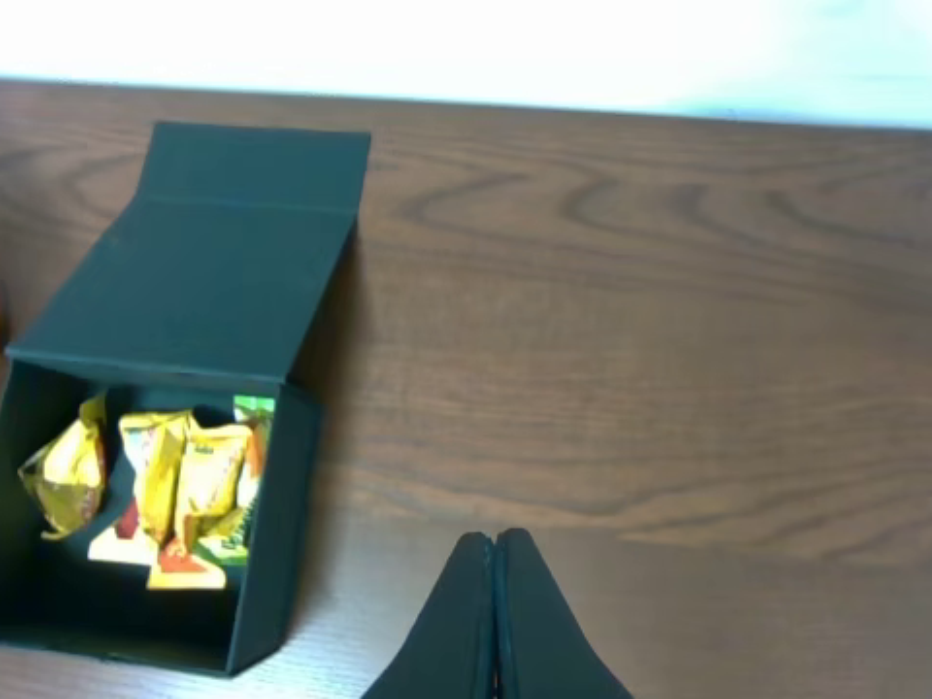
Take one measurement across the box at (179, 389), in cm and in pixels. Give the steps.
Real span ≈ 21.3 cm
Opposite edges: (10, 361), (319, 412)
Span in the image = √((319 − 10)² + (412 − 361)²) = 313 px
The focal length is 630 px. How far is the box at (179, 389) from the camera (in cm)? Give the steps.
Distance = focal length × real span / span in the image = 630 × 21.3 / 313 = 42.9 cm
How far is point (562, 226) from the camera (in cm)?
52.4
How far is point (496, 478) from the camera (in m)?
0.472
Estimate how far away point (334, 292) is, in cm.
52.0
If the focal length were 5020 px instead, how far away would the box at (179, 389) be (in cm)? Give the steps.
Distance = focal length × real span / span in the image = 5020 × 21.3 / 313 = 341.6 cm
